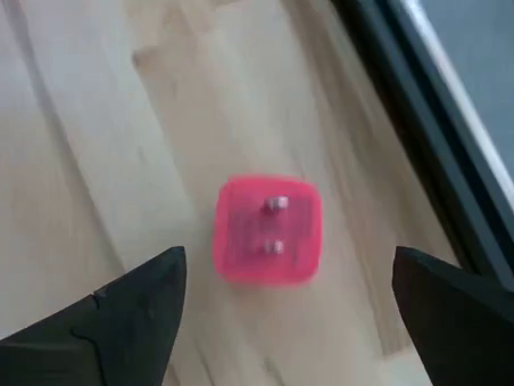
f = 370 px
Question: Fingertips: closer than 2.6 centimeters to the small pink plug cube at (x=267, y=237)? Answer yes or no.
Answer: yes

